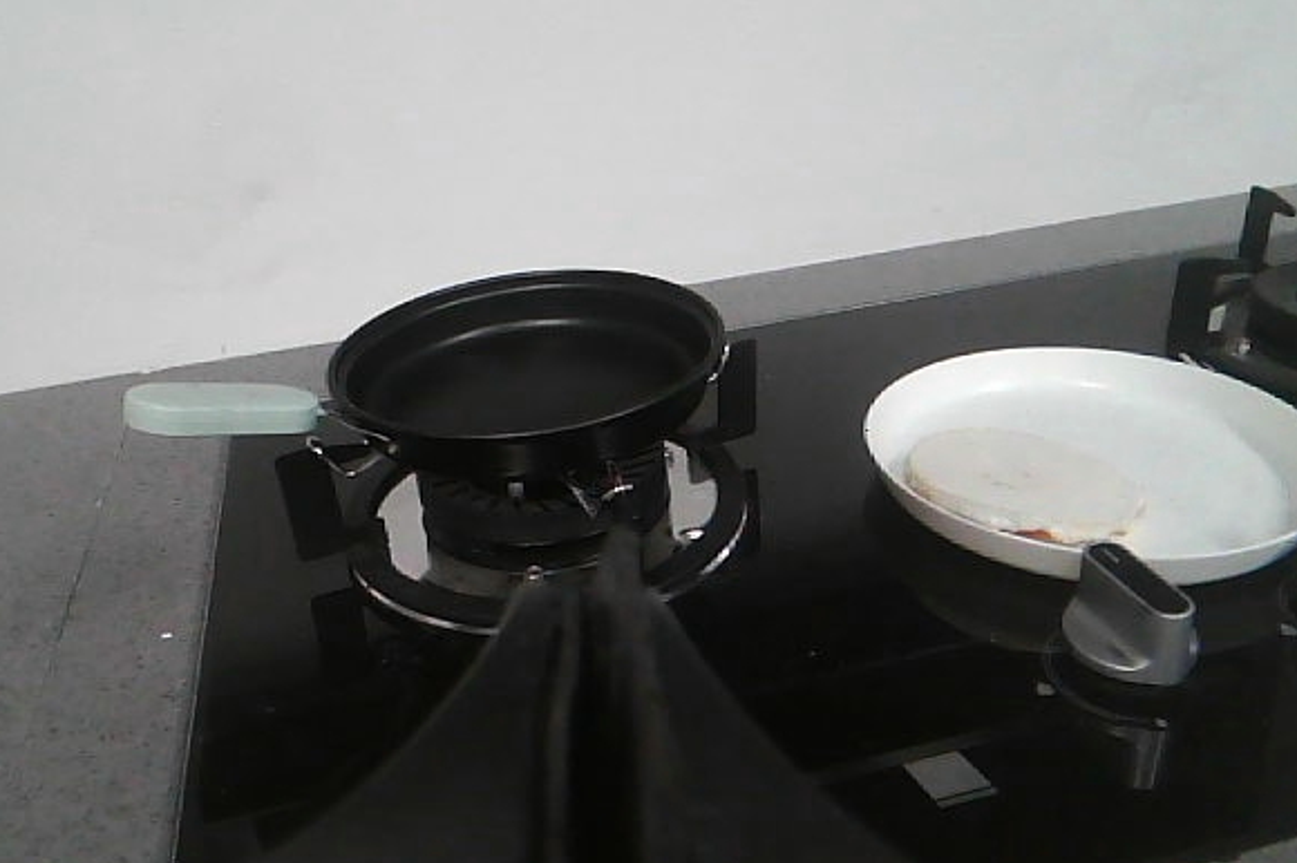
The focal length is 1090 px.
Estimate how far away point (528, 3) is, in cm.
66.0
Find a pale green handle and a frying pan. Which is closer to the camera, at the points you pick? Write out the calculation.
Pale green handle: at (173, 408), depth ~ 37.3 cm
Frying pan: at (519, 374), depth ~ 50.8 cm
Comparison: 37.3 < 50.8
Answer: pale green handle
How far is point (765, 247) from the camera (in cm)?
77.3
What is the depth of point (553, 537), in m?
0.437
